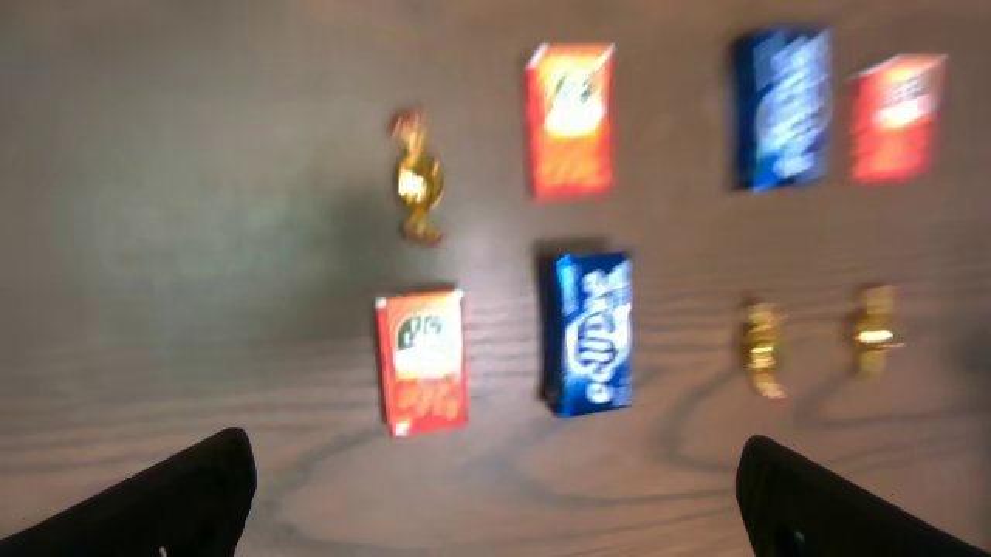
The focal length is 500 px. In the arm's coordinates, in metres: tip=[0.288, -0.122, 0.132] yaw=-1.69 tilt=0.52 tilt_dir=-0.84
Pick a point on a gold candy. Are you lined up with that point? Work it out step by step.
Gold candy: pixel (415, 178)
Going straight down, the gripper lands at: (398, 337)
Gap right in the picture ≈ 0.010 m
Gap up in the picture ≈ 0.071 m
Picture right, in the arm's axes = (cos(yaw), sin(yaw)) = (cos(-1.69), sin(-1.69)) = (-0.119, -0.993)
Picture up, in the arm's axes = (-sin(yaw), cos(yaw)) = (0.993, -0.119)
Move = gap right · picture right + gap up · picture up = 0.010 · (-0.119, -0.993) + 0.071 · (0.993, -0.119) = (0.069, -0.018) m
New position = tip + move = (0.288, -0.122) + (0.069, -0.018) = (0.357, -0.140) m
Distance to move = √(0.069² + (-0.018)²) = 0.071 m
Lined up (within 0.02 m)? 0.071 ≥ 0.02, so no
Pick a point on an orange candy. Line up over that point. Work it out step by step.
Orange candy: pixel (421, 359)
Going straight down, the gripper lands at: (398, 337)
Gap right in the picture ≈ 0.011 m
Gap up in the picture ≈ -0.011 m
Picture right, in the arm's axes = (cos(yaw), sin(yaw)) = (cos(-1.69), sin(-1.69)) = (-0.119, -0.993)
Picture up, in the arm's axes = (-sin(yaw), cos(yaw)) = (0.993, -0.119)
Move = gap right · picture right + gap up · picture up = 0.011 · (-0.119, -0.993) + (-0.011) · (0.993, -0.119) = (-0.012, -0.010) m
New position = tip + move = (0.288, -0.122) + (-0.012, -0.010) = (0.276, -0.132) m
Distance to move = √((-0.012)² + (-0.010)²) = 0.016 m
Lined up before the move (within 0.02 m)? 0.016 < 0.02, so yes
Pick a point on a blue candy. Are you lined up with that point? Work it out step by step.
Blue candy: pixel (589, 328)
Going straight down, the gripper lands at: (398, 337)
Gap right in the picture ≈ 0.084 m
Gap up in the picture ≈ 0.003 m
Picture right, in the arm's axes = (cos(yaw), sin(yaw)) = (cos(-1.69), sin(-1.69)) = (-0.119, -0.993)
Picture up, in the arm's axes = (-sin(yaw), cos(yaw)) = (0.993, -0.119)
Move = gap right · picture right + gap up · picture up = 0.084 · (-0.119, -0.993) + 0.003 · (0.993, -0.119) = (-0.007, -0.084) m
New position = tip + move = (0.288, -0.122) + (-0.007, -0.084) = (0.281, -0.206) m
Distance to move = √((-0.007)² + (-0.084)²) = 0.084 m
Lined up (within 0.02 m)? 0.084 ≥ 0.02, so no
